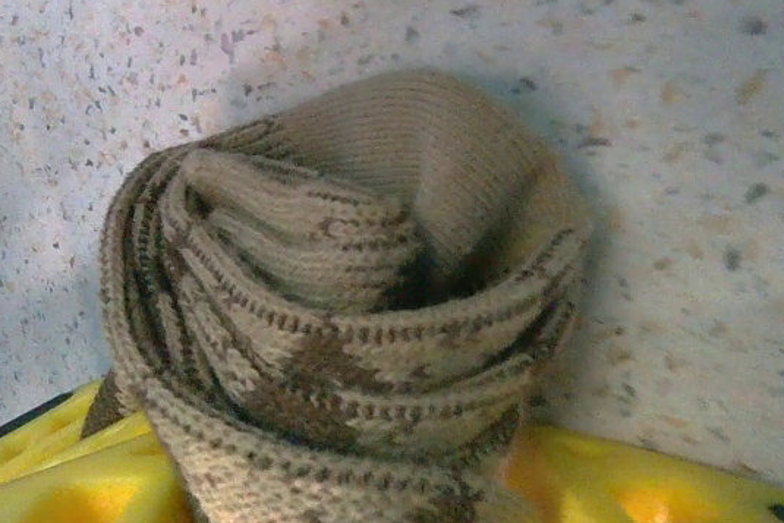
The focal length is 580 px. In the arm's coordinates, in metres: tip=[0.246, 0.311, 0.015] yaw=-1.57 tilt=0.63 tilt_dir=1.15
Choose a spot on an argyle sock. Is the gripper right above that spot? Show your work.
Argyle sock: at (342, 318)
Spot straight below the gripper: (405, 417)
Offset right in the picture ≈ 0.008 m (measured parallel to the ground, though from here the point appears left of the landing spot)
Offset up in the picture ≈ 0.030 m
Picture right, in the arm's axes = (cos(yaw), sin(yaw)) = (cos(-1.57), sin(-1.57)) = (0.001, -1.000)
Picture up, in the arm's axes = (-sin(yaw), cos(yaw)) = (1.000, 0.001)
Move = offset right × picture right + offset up × picture up = 0.008 × (0.001, -1.000) + 0.030 × (1.000, 0.001) = (0.030, -0.008) m
New position = tip + move = (0.246, 0.311) + (0.030, -0.008) = (0.276, 0.303) m
Length of the move = √(0.030² + (-0.008)²) = 0.031 m
Lined up (within 0.02 m)? 0.031 ≥ 0.02, so no
